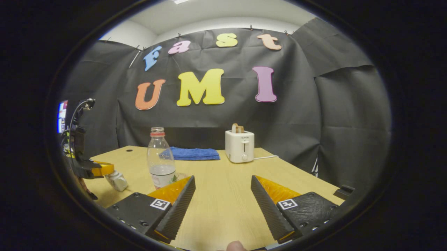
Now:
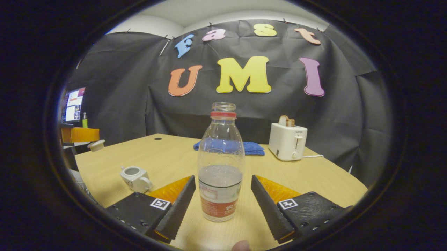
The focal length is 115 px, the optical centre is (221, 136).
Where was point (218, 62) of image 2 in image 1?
[179, 76]
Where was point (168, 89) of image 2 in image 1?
[135, 103]
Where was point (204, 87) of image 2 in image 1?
[166, 101]
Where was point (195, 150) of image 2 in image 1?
[160, 159]
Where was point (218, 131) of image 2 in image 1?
[157, 145]
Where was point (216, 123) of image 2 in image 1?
[154, 139]
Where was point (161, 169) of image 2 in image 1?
[133, 175]
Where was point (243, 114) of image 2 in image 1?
[200, 124]
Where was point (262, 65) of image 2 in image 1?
[217, 78]
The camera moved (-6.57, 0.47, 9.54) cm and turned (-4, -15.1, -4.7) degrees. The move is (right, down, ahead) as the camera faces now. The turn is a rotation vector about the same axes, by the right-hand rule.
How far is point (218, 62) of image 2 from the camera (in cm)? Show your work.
Match in image 1: (179, 76)
Lens distortion: too large to triangulate
Depth by eye ~ 72.3 cm
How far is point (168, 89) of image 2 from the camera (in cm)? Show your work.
Match in image 1: (135, 103)
Lens distortion: too large to triangulate
Depth by eye ~ 90.1 cm
